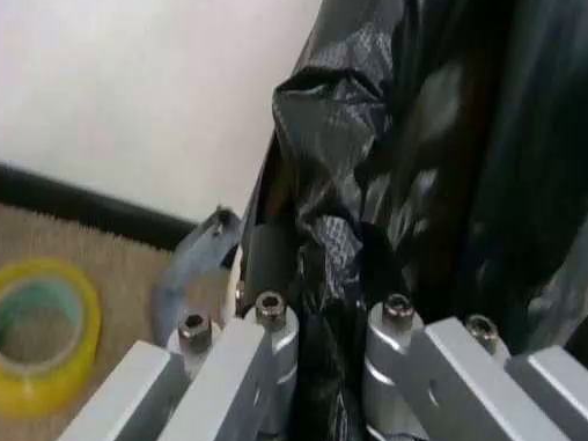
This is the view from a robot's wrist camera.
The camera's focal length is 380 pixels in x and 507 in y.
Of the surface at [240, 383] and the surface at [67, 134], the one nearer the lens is the surface at [240, 383].
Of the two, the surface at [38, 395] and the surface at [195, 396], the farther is the surface at [38, 395].
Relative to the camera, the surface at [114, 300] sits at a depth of 18.1 in.
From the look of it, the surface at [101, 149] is 16.8 in from the camera.
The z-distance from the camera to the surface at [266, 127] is 17.0 in.
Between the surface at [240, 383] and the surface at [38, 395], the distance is 15.3 in.
